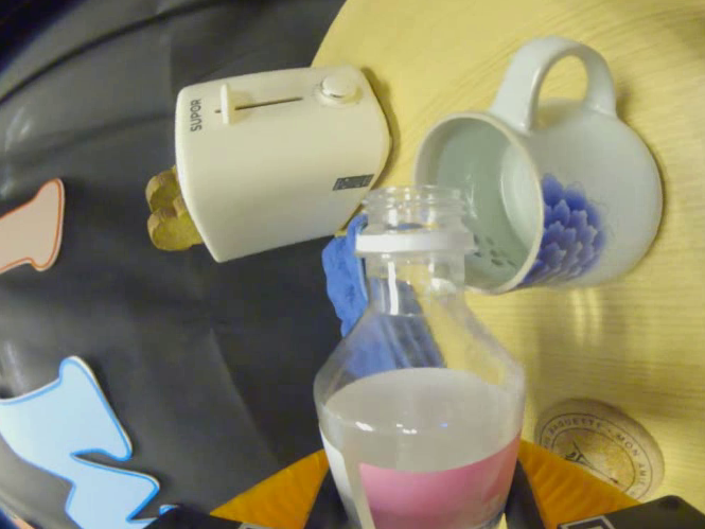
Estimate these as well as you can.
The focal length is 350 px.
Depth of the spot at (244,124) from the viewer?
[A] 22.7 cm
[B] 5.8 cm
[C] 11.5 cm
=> [A]
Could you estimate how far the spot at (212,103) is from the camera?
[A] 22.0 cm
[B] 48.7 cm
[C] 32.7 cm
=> [A]
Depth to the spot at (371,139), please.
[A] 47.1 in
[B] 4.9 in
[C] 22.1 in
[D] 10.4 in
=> [D]
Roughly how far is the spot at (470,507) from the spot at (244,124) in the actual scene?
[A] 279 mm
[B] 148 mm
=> [A]
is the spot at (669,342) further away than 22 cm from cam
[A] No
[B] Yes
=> [A]
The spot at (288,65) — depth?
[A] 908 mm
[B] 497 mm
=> [B]
